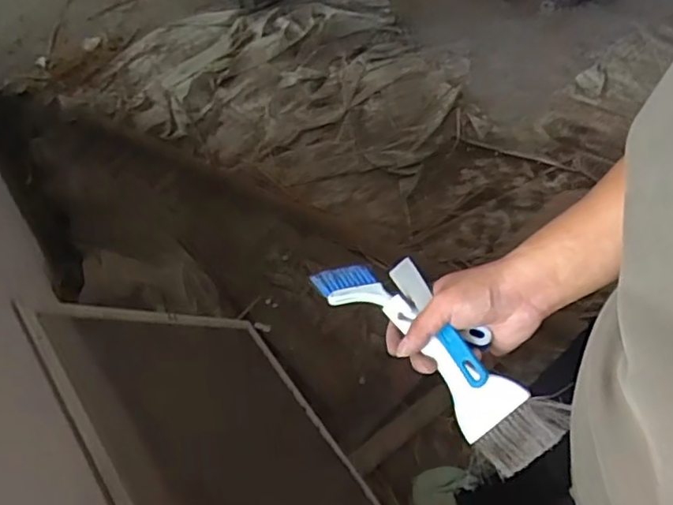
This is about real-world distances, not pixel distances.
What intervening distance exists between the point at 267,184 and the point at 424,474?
0.83 meters

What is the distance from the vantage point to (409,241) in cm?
159.5

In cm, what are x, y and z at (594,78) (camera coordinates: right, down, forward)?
(78.5, -53.0, 185.7)

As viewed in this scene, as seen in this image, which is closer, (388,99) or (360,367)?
(360,367)

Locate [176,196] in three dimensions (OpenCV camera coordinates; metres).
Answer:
(-0.425, -0.147, 1.606)

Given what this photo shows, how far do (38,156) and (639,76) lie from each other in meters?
1.78

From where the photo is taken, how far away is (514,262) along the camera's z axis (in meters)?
0.52

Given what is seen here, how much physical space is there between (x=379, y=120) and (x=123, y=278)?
2.762ft

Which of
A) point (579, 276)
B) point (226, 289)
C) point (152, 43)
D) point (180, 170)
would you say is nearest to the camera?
point (579, 276)

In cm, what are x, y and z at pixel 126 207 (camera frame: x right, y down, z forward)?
(-54.9, -11.7, 158.3)

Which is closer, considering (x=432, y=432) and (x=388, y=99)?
(x=432, y=432)

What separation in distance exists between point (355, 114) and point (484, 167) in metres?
0.40

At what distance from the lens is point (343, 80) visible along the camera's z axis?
69.88 inches

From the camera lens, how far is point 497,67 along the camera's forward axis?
6.038ft

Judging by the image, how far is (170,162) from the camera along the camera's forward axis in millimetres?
1651

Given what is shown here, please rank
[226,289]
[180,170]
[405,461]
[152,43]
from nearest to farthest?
[405,461], [226,289], [180,170], [152,43]

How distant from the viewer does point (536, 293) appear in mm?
517

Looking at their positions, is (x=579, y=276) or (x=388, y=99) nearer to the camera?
(x=579, y=276)

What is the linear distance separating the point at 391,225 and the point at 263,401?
22.65 inches

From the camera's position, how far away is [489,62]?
1847 mm

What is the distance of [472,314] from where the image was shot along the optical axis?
20.36 inches

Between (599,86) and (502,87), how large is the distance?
1.004ft

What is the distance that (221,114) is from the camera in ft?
5.68
